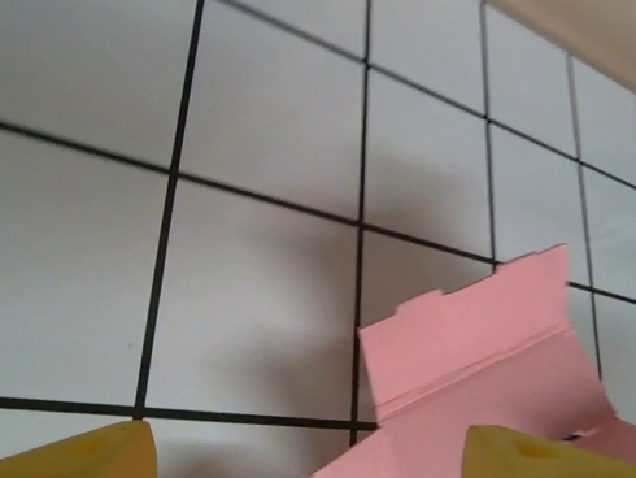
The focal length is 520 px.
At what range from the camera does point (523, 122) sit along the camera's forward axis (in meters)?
0.372

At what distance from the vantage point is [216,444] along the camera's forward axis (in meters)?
0.203

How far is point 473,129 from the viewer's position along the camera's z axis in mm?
340

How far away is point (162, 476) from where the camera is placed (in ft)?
0.620

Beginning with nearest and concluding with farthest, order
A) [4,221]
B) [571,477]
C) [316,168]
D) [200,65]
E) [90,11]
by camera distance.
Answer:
[571,477] < [4,221] < [90,11] < [200,65] < [316,168]

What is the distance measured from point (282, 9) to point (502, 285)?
0.606ft

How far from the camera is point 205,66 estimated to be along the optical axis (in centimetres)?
24.6

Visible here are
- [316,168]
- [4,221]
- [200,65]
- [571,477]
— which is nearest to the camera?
[571,477]

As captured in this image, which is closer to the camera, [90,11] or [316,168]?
[90,11]

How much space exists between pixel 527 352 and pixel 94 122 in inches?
8.13

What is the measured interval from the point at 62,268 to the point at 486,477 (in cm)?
16.6

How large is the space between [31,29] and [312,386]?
0.192 metres

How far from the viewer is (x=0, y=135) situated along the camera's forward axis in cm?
19.1

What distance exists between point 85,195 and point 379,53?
0.635 feet

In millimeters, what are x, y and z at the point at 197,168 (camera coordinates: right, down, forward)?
(-54, -32, 230)

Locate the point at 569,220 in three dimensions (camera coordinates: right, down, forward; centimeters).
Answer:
(17.9, -1.3, 37.1)

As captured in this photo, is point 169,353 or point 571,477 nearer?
point 571,477

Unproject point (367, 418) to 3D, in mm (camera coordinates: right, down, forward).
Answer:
(24, 86, 243)

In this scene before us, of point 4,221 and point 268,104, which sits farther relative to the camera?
point 268,104

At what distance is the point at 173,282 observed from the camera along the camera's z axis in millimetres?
211

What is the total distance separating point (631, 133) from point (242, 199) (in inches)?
14.98

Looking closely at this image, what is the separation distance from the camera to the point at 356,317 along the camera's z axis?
0.254 metres

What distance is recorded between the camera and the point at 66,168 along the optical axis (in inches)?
7.89
